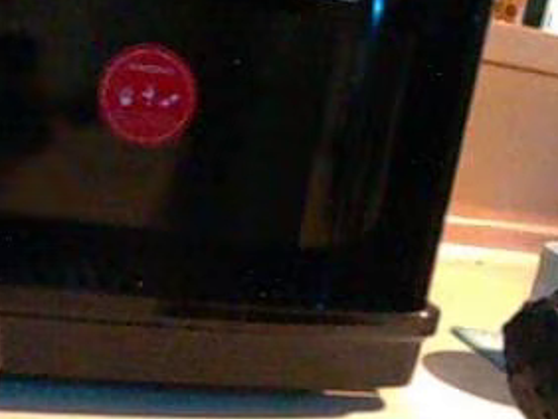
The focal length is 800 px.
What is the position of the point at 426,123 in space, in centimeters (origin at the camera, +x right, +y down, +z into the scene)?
(6.8, -4.0, 37.6)

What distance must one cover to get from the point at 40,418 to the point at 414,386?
0.189 m

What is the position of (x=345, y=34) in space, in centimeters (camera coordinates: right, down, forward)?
(3.1, -8.4, 38.5)

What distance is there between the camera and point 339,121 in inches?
15.58

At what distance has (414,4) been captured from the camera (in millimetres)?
380

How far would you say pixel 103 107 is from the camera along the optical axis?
0.357m

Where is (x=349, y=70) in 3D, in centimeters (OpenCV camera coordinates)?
(3.3, -6.8, 39.0)

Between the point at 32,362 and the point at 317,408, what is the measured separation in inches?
4.87

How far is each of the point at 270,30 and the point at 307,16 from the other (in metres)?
0.019

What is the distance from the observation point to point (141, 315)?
307 mm

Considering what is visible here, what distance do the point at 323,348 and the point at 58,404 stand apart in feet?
0.376

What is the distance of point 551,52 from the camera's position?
2.596 ft

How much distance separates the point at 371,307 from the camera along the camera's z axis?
1.195 feet

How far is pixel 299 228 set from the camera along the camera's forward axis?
1.325 feet

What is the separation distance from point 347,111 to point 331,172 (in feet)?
0.103

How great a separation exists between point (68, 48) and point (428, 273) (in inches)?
7.65

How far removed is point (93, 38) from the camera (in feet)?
1.143

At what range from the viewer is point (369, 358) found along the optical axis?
0.351m
